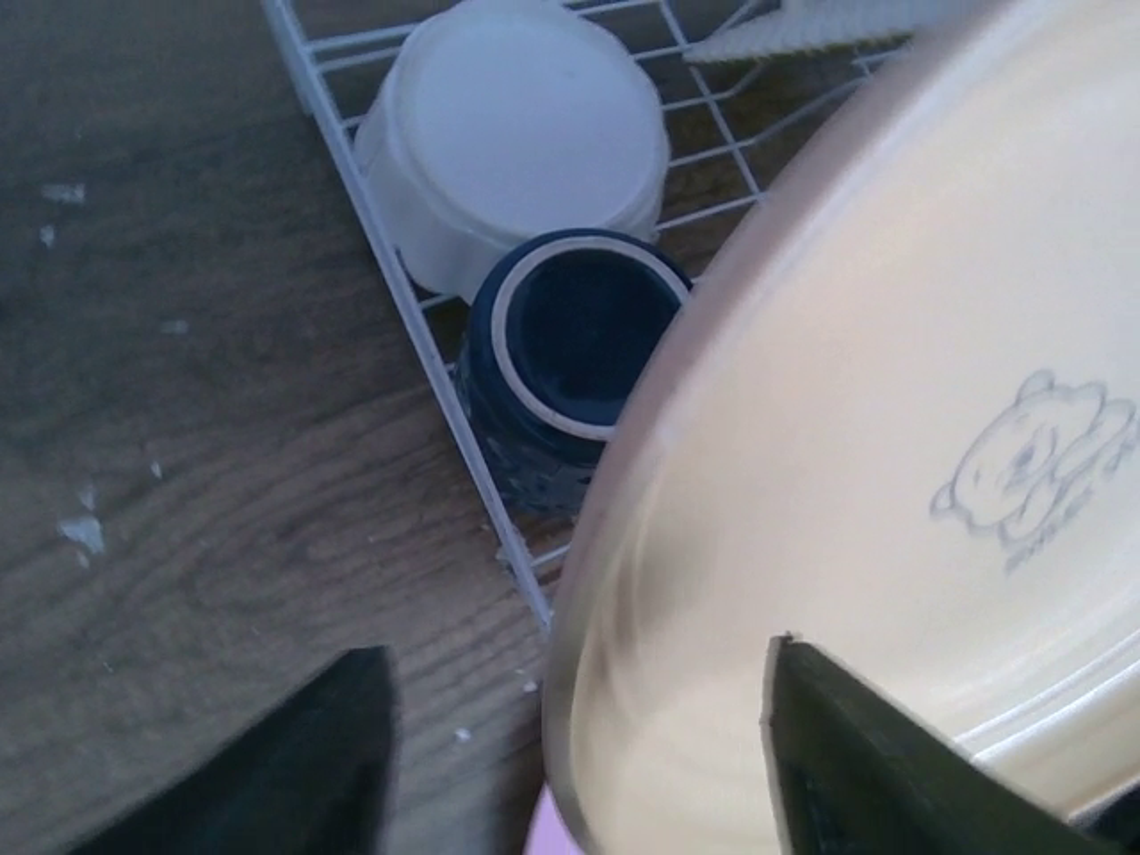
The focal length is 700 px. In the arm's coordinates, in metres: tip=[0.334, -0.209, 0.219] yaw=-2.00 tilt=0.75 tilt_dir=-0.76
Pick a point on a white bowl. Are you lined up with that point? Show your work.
White bowl: pixel (512, 129)
Going straight down, the gripper lands at: (436, 647)
Offset right in the picture ≈ 0.014 m
Offset up in the picture ≈ 0.200 m
Picture right, in the arm's axes = (cos(yaw), sin(yaw)) = (cos(-2.00), sin(-2.00)) = (-0.416, -0.909)
Picture up, in the arm's axes = (-sin(yaw), cos(yaw)) = (0.909, -0.416)
Move = offset right * picture right + offset up * picture up = 0.014 * (-0.416, -0.909) + 0.200 * (0.909, -0.416) = (0.176, -0.096) m
New position = tip + move = (0.334, -0.209) + (0.176, -0.096) = (0.510, -0.305) m
Length of the move = sqrt(0.176^2 + (-0.096)^2) = 0.200 m
Lined up (within 0.02 m)? 0.200 >= 0.02, so no
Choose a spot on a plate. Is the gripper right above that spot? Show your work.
Plate: pixel (868, 458)
Going straight down, the gripper lands at: (436, 647)
Offset right in the picture ≈ 0.048 m
Offset up in the picture ≈ 0.034 m
Picture right, in the arm's axes = (cos(yaw), sin(yaw)) = (cos(-2.00), sin(-2.00)) = (-0.416, -0.909)
Picture up, in the arm's axes = (-sin(yaw), cos(yaw)) = (0.909, -0.416)
Move = offset right * picture right + offset up * picture up = 0.048 * (-0.416, -0.909) + 0.034 * (0.909, -0.416) = (0.011, -0.058) m
New position = tip + move = (0.334, -0.209) + (0.011, -0.058) = (0.345, -0.267) m
Length of the move = sqrt(0.011^2 + (-0.058)^2) = 0.059 m
Lined up (within 0.02 m)? 0.059 >= 0.02, so no
